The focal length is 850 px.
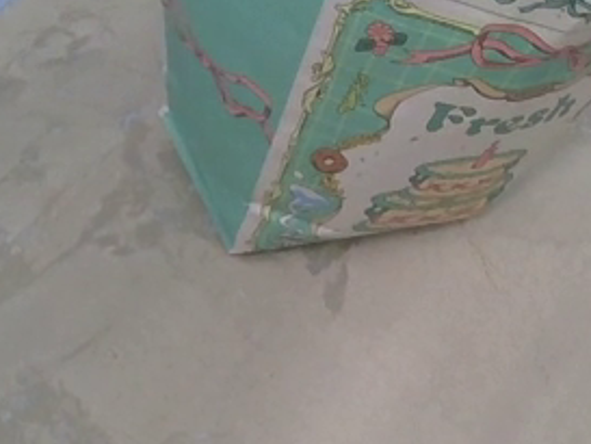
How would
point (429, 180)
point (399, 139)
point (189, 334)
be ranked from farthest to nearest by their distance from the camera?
point (189, 334) → point (429, 180) → point (399, 139)

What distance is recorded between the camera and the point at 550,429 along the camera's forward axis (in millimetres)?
461

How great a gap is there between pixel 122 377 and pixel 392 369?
0.517 feet

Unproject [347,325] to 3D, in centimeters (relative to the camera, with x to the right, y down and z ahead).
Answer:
(3.1, 6.3, 50.1)

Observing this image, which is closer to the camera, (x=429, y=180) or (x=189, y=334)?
(x=429, y=180)

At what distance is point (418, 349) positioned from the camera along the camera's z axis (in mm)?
491

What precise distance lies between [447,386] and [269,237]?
13.6cm

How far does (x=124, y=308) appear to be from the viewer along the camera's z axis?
1.689ft

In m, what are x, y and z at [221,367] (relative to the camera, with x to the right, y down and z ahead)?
(-0.043, 0.085, 0.492)

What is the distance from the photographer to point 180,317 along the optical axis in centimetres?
50.9

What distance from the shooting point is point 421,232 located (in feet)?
1.740

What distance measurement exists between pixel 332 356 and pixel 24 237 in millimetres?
209

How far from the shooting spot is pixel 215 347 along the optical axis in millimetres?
498

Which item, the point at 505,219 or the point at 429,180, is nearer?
the point at 429,180

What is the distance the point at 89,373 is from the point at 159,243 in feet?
0.303

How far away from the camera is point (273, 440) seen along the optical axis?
1.532ft

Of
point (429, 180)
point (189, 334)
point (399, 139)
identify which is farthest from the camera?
point (189, 334)

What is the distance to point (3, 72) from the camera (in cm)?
61.4

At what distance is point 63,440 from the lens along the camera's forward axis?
18.66 inches

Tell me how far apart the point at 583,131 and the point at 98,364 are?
348 mm

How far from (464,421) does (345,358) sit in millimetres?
78

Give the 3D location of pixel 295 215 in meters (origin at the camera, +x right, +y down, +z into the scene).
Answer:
(0.001, -0.002, 0.483)
